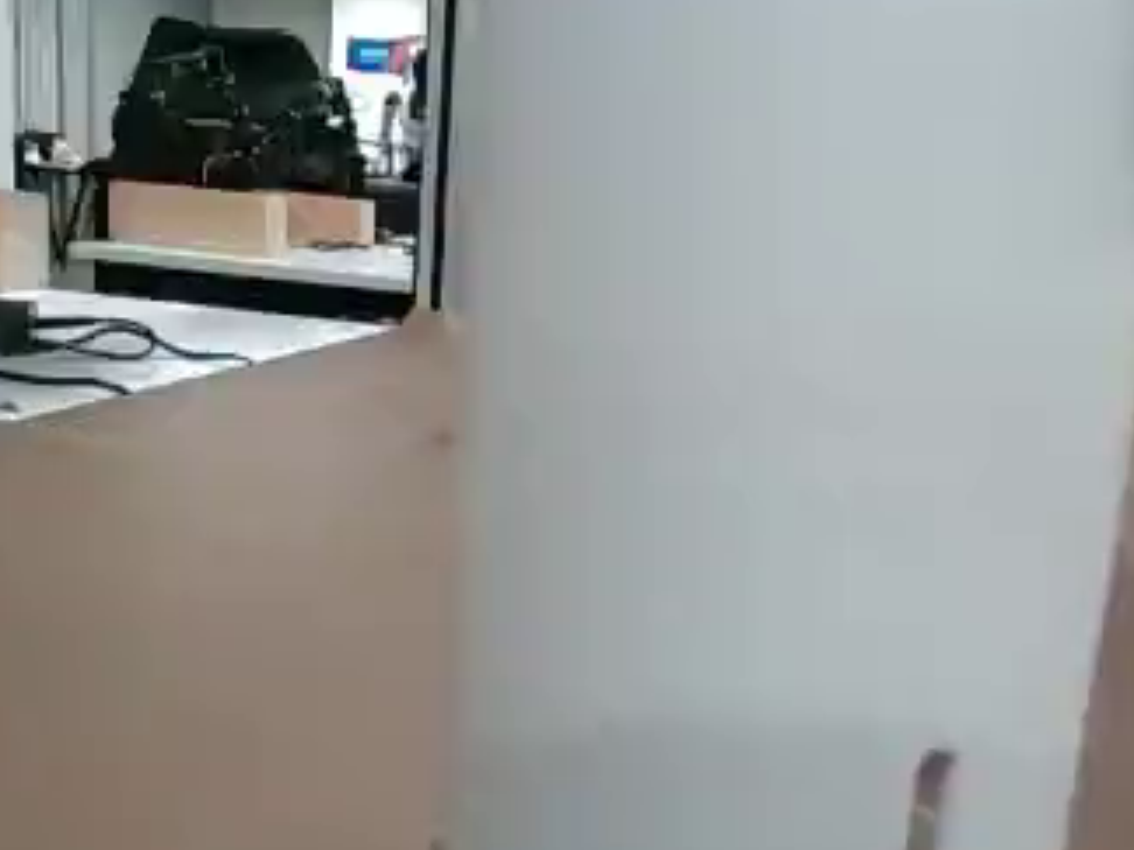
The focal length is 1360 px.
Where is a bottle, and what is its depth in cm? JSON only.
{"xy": [803, 390], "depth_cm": 9.8}
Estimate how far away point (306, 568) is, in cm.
46.5
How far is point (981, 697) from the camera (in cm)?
10.9
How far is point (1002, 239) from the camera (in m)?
0.097
